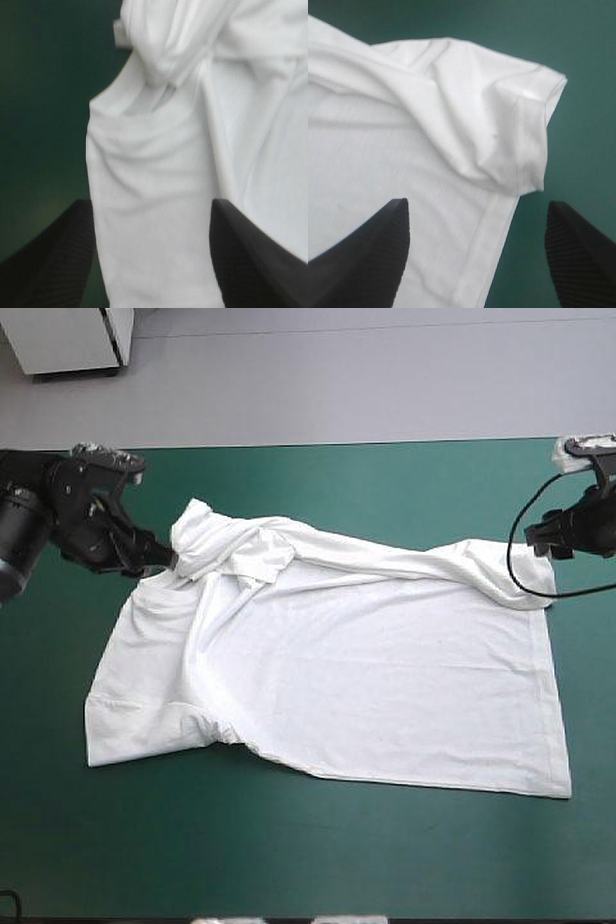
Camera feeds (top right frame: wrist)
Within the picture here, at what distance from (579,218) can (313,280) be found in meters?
0.077

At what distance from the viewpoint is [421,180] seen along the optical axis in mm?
286

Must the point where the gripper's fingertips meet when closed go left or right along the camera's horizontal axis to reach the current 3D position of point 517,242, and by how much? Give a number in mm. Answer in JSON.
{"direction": "right", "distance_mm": 41}

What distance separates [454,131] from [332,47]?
0.459ft

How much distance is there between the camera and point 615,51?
267 millimetres

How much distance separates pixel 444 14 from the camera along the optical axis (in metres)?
0.295

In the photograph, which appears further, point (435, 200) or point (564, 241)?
point (435, 200)

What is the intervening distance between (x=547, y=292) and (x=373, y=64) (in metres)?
0.247

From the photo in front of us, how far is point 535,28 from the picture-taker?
0.919ft

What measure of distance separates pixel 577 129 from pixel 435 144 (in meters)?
0.124

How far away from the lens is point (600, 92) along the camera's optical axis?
0.267 m

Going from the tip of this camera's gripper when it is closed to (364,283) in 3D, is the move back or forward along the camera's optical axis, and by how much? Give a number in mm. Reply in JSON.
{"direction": "back", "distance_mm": 42}

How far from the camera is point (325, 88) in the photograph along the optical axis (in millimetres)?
305

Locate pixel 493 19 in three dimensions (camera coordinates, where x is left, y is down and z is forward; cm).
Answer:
(-2.9, -12.4, 28.7)

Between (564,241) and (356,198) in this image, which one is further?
(356,198)

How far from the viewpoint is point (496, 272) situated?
0.271 meters

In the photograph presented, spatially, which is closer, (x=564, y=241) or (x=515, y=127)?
(x=564, y=241)

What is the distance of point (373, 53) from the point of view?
29.9cm

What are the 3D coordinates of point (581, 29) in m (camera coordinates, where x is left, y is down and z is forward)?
(-0.106, -0.110, 0.273)

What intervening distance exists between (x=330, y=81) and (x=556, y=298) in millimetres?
275

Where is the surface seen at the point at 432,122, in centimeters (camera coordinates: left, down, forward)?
(2.7, -2.9, 28.7)

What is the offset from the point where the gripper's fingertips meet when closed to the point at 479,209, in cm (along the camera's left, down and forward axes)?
(-0.9, 2.1, 15.3)

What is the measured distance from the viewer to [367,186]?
0.294 m

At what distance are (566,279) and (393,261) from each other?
0.055 meters

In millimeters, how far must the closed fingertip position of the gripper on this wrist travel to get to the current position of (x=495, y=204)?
154
